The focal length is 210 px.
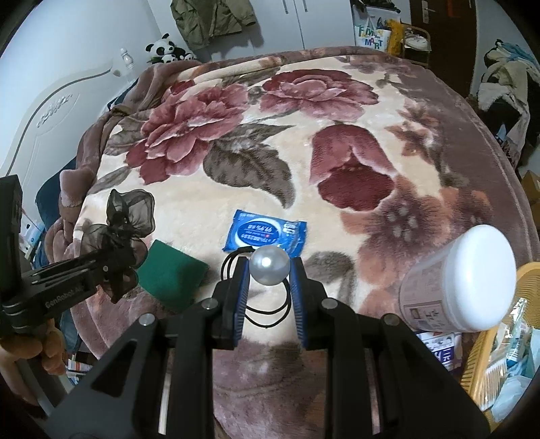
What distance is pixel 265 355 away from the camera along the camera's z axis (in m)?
0.226

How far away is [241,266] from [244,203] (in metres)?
0.263

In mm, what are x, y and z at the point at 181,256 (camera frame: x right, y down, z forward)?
(-152, 73, 346)

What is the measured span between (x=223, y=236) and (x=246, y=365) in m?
0.210

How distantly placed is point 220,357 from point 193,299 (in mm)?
104

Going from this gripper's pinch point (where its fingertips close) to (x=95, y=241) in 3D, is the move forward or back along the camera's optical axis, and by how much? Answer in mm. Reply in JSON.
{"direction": "forward", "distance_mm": 23}

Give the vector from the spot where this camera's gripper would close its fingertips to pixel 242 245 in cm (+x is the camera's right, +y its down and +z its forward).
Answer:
(-3.6, 0.8, 17.4)

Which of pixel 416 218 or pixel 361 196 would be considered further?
pixel 361 196

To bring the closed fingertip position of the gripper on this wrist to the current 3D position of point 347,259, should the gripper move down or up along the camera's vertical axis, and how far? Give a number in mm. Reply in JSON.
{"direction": "down", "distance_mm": 24}

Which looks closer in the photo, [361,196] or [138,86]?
[361,196]

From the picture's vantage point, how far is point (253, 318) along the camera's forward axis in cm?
26.2

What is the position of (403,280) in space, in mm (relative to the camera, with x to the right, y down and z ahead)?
(186, 89, 229)

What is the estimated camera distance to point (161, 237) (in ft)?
1.266

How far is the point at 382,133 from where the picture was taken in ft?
1.317

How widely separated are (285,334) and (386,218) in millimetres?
222

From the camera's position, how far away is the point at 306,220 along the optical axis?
1.065 ft

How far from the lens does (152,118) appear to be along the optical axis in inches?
28.43

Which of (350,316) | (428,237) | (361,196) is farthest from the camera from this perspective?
(361,196)

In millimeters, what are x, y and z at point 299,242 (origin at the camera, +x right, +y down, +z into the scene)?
(46, 39, 291)

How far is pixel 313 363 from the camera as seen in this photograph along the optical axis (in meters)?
0.203

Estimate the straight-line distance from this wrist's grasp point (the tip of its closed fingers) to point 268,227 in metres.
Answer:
0.173

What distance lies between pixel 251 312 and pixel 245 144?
1.265ft

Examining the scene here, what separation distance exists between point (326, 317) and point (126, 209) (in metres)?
0.197

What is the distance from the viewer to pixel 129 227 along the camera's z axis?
0.171 metres

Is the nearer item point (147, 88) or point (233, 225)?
point (233, 225)

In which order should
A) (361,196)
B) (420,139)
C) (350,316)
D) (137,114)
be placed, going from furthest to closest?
(137,114)
(420,139)
(361,196)
(350,316)

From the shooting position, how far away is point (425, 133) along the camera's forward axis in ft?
1.213
